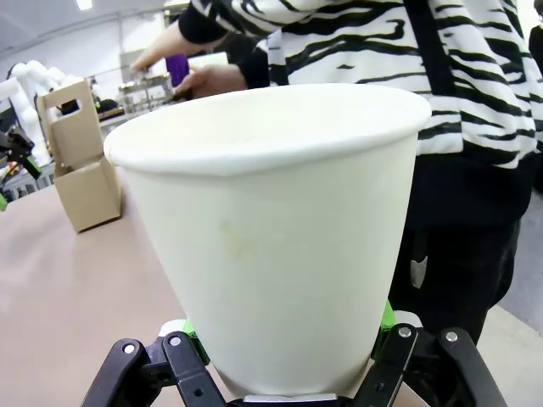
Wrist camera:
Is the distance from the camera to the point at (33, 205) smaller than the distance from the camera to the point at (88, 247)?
no
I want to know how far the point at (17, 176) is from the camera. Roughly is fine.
5 feet
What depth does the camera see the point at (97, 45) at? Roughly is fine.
15 feet
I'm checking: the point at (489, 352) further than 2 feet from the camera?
yes
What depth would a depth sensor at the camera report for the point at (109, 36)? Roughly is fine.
15 feet
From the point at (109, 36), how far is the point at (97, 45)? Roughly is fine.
1 foot
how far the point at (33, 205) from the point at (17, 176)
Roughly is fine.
5 feet
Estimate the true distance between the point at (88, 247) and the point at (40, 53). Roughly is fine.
21 feet
